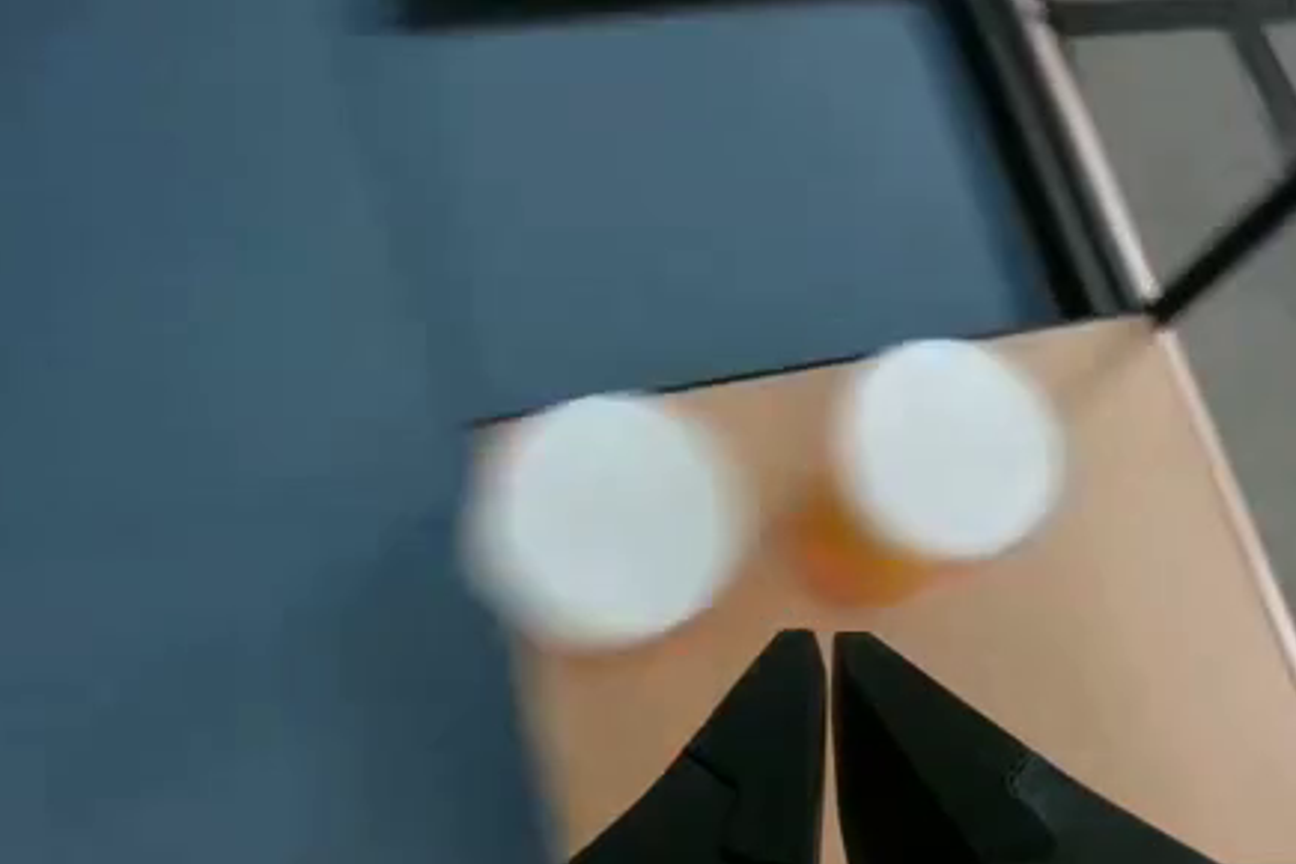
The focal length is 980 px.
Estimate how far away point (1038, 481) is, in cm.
19.0
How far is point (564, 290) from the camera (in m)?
0.302
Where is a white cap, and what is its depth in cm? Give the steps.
Pixel: (948, 451)
Opposite edges: (835, 449), (1062, 449)
Span in pixels = 1062 - 835 = 227 px
Actual span ≈ 4.6 cm
Depth = focal length × actual span / span in pixels = 980 × 4.6 / 227 = 19.9 cm
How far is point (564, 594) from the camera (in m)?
0.169
